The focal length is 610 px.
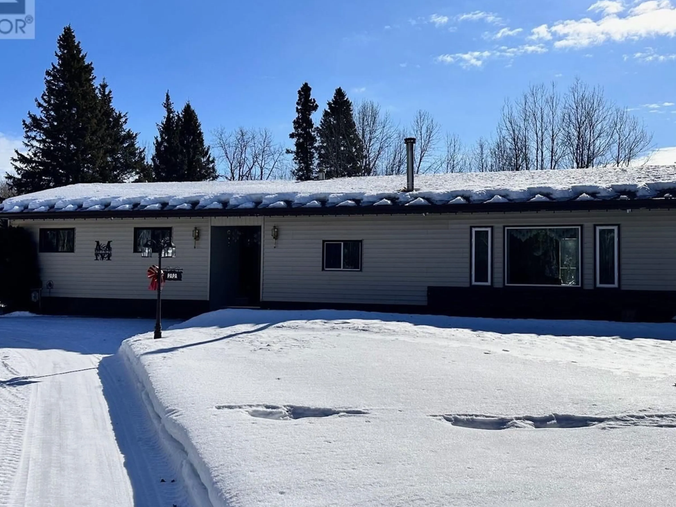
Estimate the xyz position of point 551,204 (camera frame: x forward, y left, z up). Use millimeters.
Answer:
(12100, -4267, 973)

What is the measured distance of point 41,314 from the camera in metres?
16.4

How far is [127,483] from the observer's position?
4.34 m

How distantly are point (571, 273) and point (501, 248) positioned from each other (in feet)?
4.99

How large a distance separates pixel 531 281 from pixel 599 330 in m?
2.68

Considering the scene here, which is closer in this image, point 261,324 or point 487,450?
point 487,450

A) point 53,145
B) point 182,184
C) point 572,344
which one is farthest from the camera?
point 53,145

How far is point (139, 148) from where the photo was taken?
42.2 metres

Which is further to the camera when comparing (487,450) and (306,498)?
(487,450)

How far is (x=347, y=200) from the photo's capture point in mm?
13867

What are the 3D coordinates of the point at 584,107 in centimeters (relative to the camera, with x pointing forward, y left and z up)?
(3208, -1311, 776)

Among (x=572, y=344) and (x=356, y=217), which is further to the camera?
(x=356, y=217)

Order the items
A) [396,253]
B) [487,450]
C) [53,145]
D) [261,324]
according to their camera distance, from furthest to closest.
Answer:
1. [53,145]
2. [396,253]
3. [261,324]
4. [487,450]

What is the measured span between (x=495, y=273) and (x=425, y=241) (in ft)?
5.63

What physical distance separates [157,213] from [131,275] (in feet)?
6.38

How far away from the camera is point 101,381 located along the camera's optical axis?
777 cm

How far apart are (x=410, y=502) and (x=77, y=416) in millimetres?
3967

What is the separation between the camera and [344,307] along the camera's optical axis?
1436 cm

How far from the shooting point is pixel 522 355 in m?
8.04

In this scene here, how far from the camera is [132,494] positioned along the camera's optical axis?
415 centimetres

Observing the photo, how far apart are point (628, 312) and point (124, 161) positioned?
116ft

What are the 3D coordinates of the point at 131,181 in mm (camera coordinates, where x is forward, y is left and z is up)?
(42219, 13941, 4885)

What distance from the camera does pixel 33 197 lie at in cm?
1756
